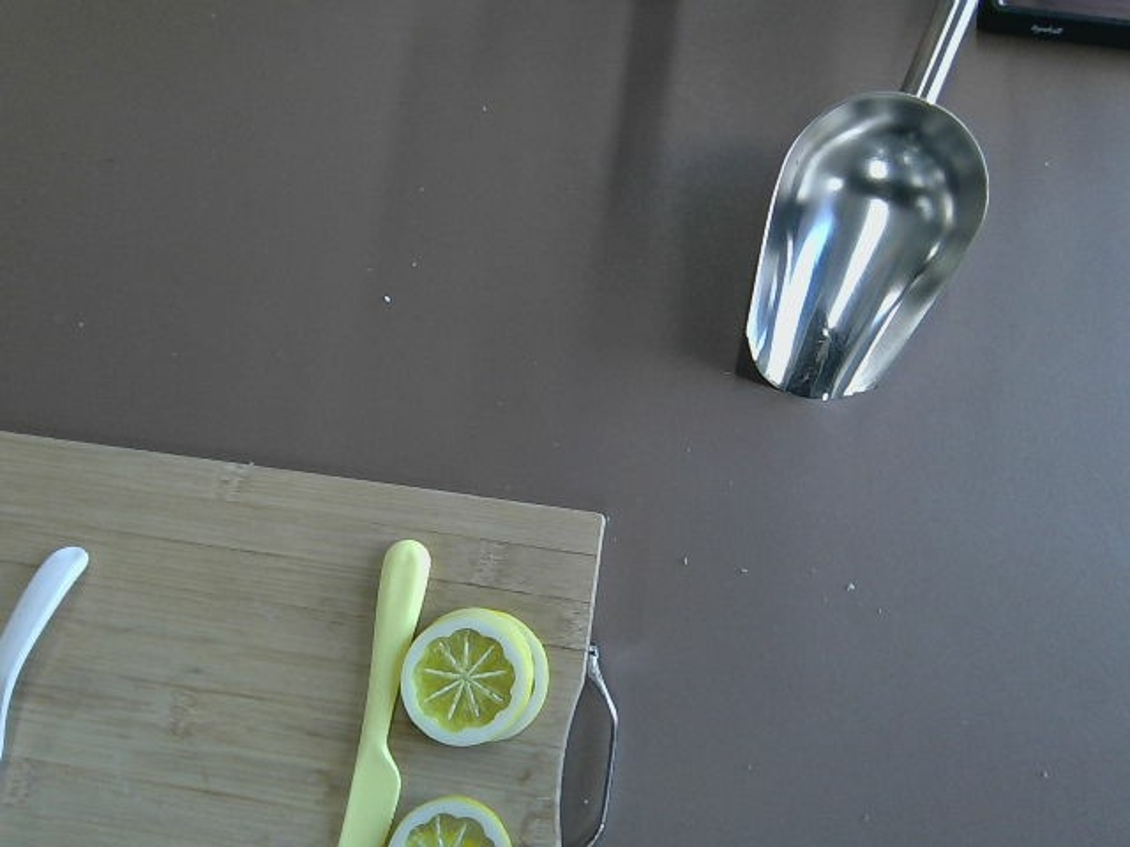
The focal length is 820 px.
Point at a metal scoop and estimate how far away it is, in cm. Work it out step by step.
Location: (857, 247)
Endpoints: (789, 148), (970, 244)
Apparent size = sqrt((970 - 789)^2 + (244 - 148)^2) = 205 px
Physical size: about 9.8 cm
Depth = focal length * physical size / apparent size = 820 * 9.8 / 205 = 39.2 cm
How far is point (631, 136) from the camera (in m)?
0.444
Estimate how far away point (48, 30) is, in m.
0.470
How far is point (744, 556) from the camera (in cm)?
40.5
